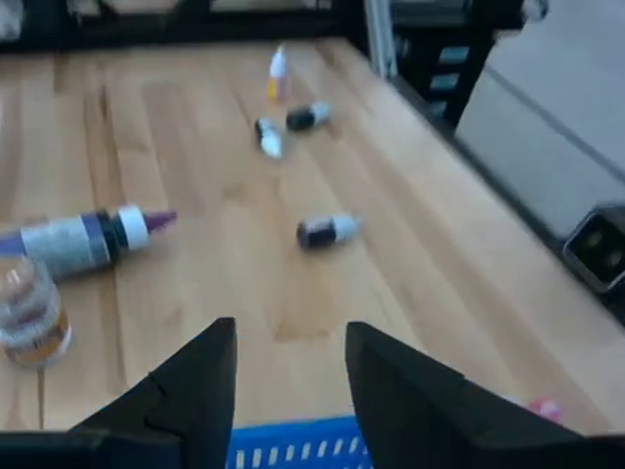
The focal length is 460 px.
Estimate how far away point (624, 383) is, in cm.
27.3
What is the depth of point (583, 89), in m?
2.423
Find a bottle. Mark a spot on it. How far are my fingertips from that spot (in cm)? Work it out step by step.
Where the fingertips would meet: pixel (293, 338), depth: about 11.0 cm
Bottle: pixel (75, 245), depth: about 28.1 cm
Ahead = object depth - fingertip depth = 28.1 - 11.0 = 17.1 cm
Right of the fingertips: about -11.8 cm
Down from the fingertips: about -2.7 cm
Distance = sqrt(ahead^2 + right^2 + down^2) = sqrt(17.1^2 + (-11.8)^2 + (-2.7)^2) = 21.0 cm
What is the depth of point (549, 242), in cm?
35.1
